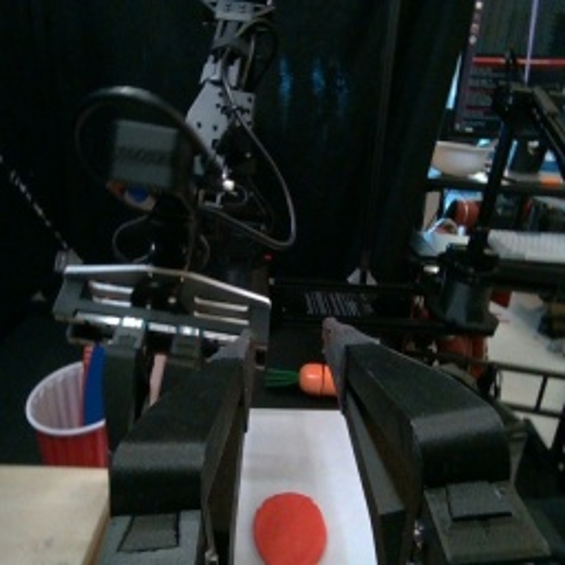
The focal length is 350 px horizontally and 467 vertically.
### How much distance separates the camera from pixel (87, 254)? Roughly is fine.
0.81 m.

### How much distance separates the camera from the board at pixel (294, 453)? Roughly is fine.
0.41 m.

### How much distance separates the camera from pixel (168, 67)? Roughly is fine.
0.70 m.

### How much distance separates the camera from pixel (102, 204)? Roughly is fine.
0.78 m.

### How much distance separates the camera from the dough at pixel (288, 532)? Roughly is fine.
0.32 m.

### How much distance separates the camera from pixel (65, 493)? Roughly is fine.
0.25 m.

